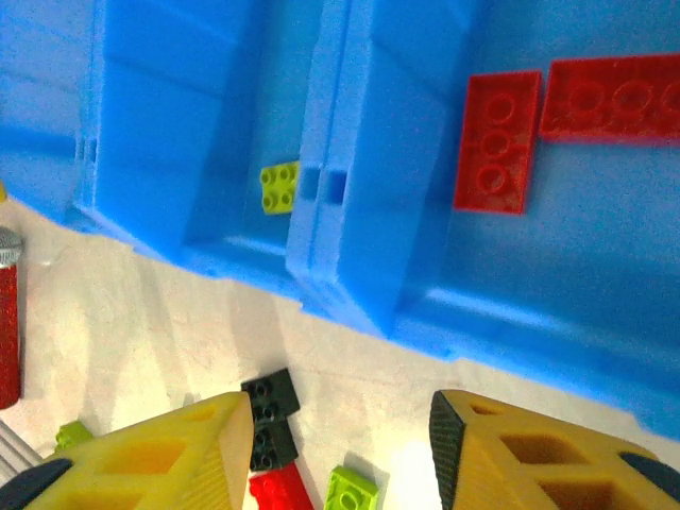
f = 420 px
If a point cloud filter discards everything nearer than a cutoff distance, which of the red lego at pixel (x=277, y=489) or the red rectangular plastic brick at pixel (x=502, y=105) could survive while the other is cut?
The red lego.
A guess about which side of the red lego at pixel (x=277, y=489) the red rectangular plastic brick at pixel (x=502, y=105) is on turned out correct. Which side was guessed, left or right?
Right.
If the red rectangular plastic brick at pixel (x=502, y=105) should be pushed toward the red lego at pixel (x=277, y=489), do the fingers go on its right or left side in the camera image?
Right.
Was the camera aimed too far left to have the blue plastic tray at pixel (x=558, y=294) centred?
Yes.
